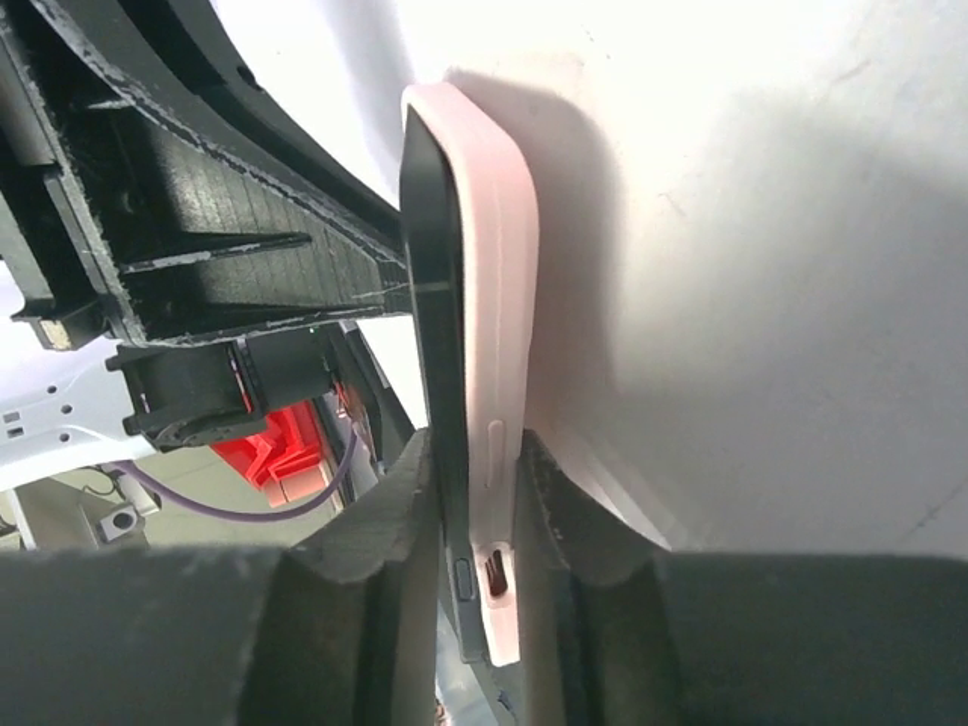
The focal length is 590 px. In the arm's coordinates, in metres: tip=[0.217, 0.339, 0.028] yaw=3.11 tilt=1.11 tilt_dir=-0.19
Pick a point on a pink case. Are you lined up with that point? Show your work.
Pink case: at (492, 177)
Spot straight below the gripper: (549, 414)
Offset right in the image ≈ 0.007 m (measured parallel to the ground, though from here the point appears left of the landing spot)
Offset up in the image ≈ 0.072 m
Image right, in the arm's axes = (cos(yaw), sin(yaw)) = (cos(3.11), sin(3.11)) = (-1.000, 0.032)
Image up, in the arm's axes = (-sin(yaw), cos(yaw)) = (-0.032, -1.000)
Move = offset right * image right + offset up * image up = 0.007 * (-1.000, 0.032) + 0.072 * (-0.032, -1.000) = (-0.009, -0.072) m
Target = tip + move = (0.217, 0.339) + (-0.009, -0.072) = (0.208, 0.267) m
Distance to move = sqrt((-0.009)^2 + (-0.072)^2) = 0.073 m
Lined up (within 0.02 m)? 0.073 >= 0.02, so no
